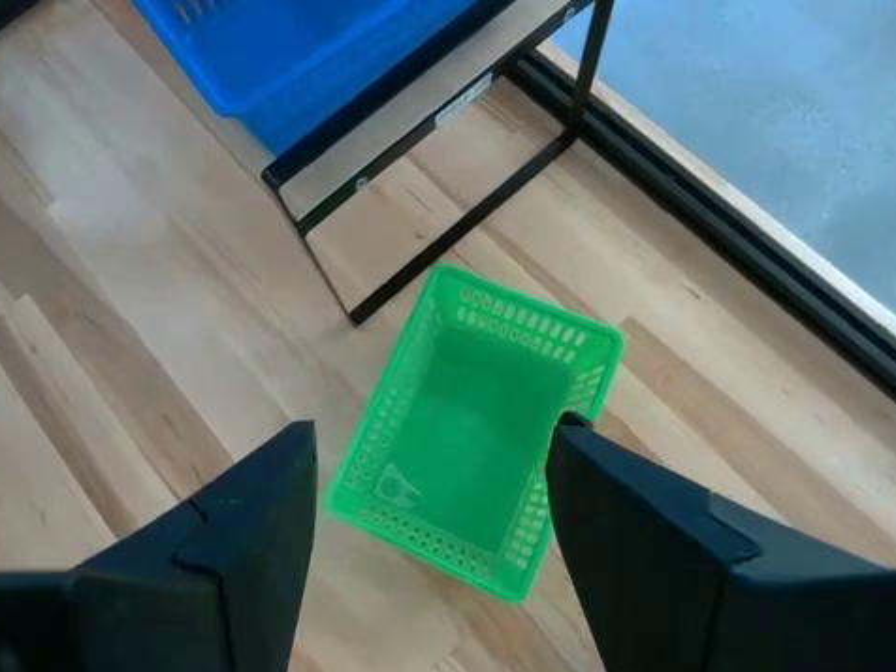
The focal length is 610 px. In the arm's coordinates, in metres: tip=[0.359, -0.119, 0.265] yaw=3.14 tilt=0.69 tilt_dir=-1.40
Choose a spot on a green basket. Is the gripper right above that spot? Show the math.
Green basket: at (503, 360)
Where the gripper would land: (461, 512)
Gap right in the picture ≈ 0.030 m
Gap up in the picture ≈ 0.093 m
Picture right, in the arm's axes = (cos(yaw), sin(yaw)) = (cos(3.14), sin(3.14)) = (-1.000, 0.002)
Picture up, in the arm's axes = (-sin(yaw), cos(yaw)) = (-0.002, -1.000)
Move = gap right · picture right + gap up · picture up = 0.030 · (-1.000, 0.002) + 0.093 · (-0.002, -1.000) = (-0.030, -0.093) m
Goal = tip + move = (0.359, -0.119) + (-0.030, -0.093) = (0.329, -0.212) m
Distance to move = √((-0.030)² + (-0.093)²) = 0.098 m
Lined up (within 0.02 m)? 0.098 ≥ 0.02, so no
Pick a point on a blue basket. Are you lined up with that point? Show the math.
Blue basket: at (339, 38)
Where the gripper would land: (461, 512)
Gap right in the picture ≈ -0.034 m
Gap up in the picture ≈ 0.155 m
Picture right, in the arm's axes = (cos(yaw), sin(yaw)) = (cos(3.14), sin(3.14)) = (-1.000, 0.002)
Picture up, in the arm's axes = (-sin(yaw), cos(yaw)) = (-0.002, -1.000)
Move = gap right · picture right + gap up · picture up = -0.034 · (-1.000, 0.002) + 0.155 · (-0.002, -1.000) = (0.034, -0.155) m
Goal = tip + move = (0.359, -0.119) + (0.034, -0.155) = (0.393, -0.274) m
Distance to move = √(0.034² + (-0.155)²) = 0.159 m
Lined up (within 0.02 m)? 0.159 ≥ 0.02, so no
